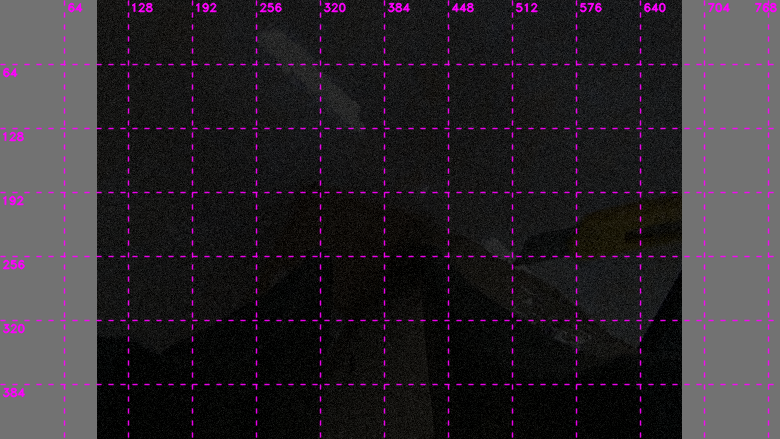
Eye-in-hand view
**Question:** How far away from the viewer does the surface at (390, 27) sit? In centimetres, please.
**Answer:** The surface at (390, 27) lies at roughly 24.2 cm from the camera.

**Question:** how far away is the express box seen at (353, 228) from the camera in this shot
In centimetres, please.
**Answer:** The depth at the express box seen at (353, 228) is 17.1 cm.

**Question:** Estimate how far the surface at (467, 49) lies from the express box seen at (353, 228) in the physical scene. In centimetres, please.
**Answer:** A string stretched from the express box seen at (353, 228) to the surface at (467, 49) would measure 14.8 cm.

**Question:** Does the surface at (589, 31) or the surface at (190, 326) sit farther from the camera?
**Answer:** In terms of distance to the camera, between the surface at (589, 31) and the surface at (190, 326) the larger belongs to the surface at (589, 31).

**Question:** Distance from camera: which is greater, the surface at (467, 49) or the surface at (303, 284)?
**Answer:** When the surface at (467, 49) and the surface at (303, 284) are compared by camera distance, the farther is the surface at (467, 49).

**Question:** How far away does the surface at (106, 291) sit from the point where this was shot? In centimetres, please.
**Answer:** Seen from the camera, the surface at (106, 291) lies at a depth of 19.9 cm.

